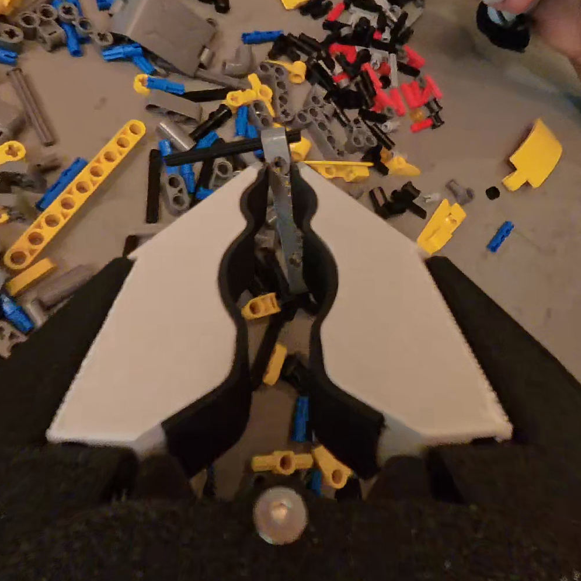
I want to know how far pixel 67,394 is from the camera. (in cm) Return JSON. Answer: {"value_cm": 7.2}
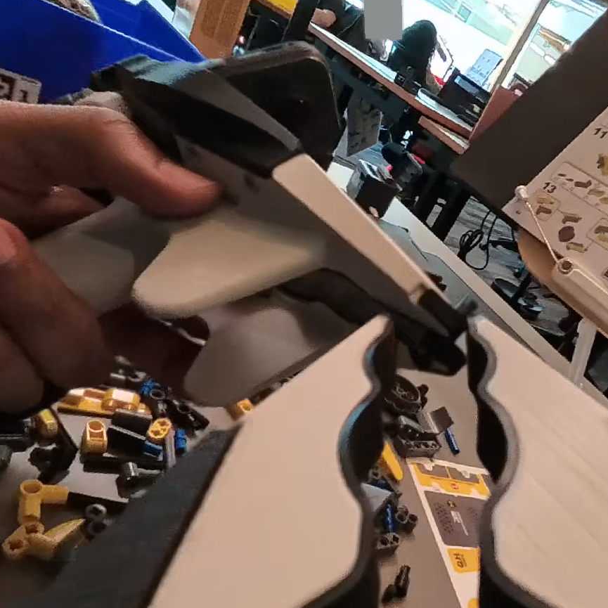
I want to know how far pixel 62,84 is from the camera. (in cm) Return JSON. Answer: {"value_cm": 51.4}
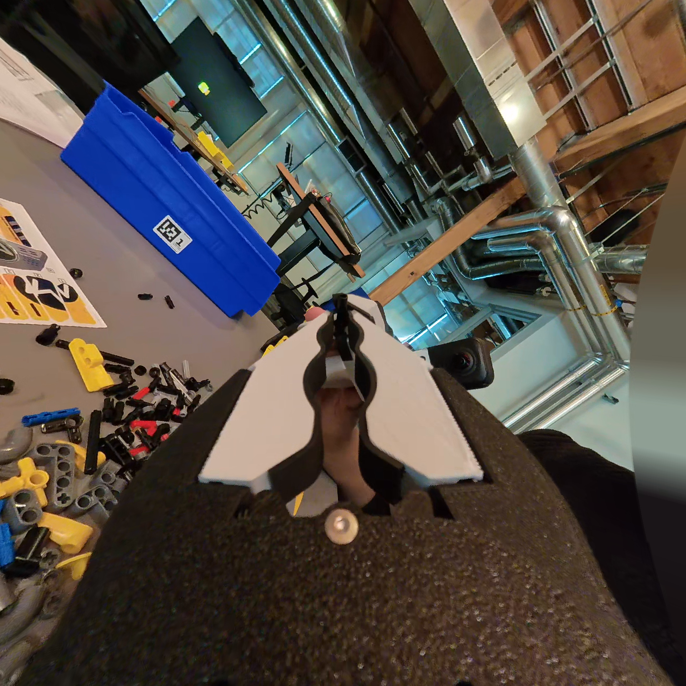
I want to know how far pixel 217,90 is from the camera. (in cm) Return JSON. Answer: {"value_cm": 475.4}
